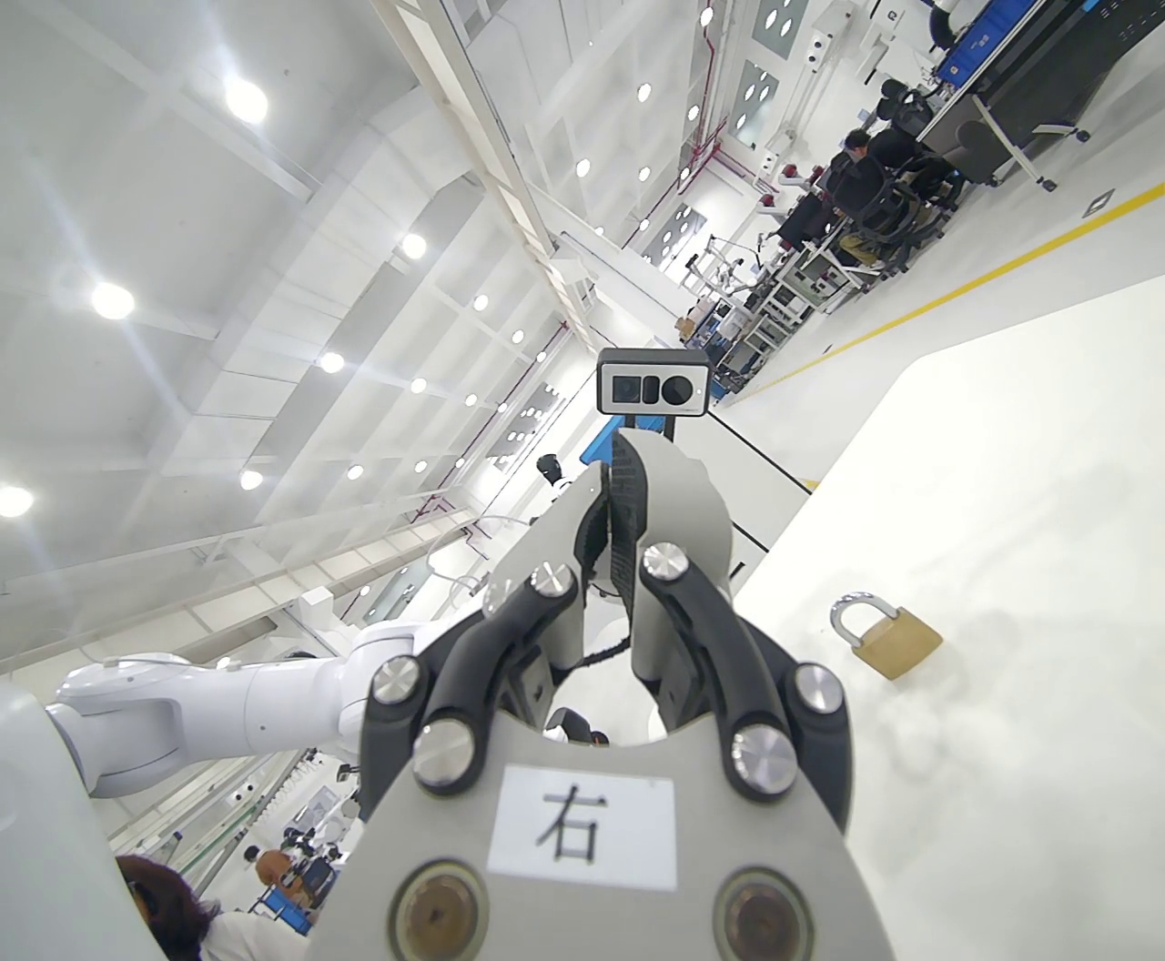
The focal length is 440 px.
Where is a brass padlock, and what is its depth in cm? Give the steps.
Pixel: (899, 642)
Edge pixels: (860, 658), (898, 608)
Span in the image = √((898 - 860)² + (658 - 608)²) = 63 px
Physical span ≈ 4.1 cm
Distance from the camera = focal length × physical span / span in the image = 440 × 4.1 / 63 = 28.6 cm
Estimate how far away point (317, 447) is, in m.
4.214
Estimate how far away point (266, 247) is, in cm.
281.4
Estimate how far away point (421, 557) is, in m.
6.073
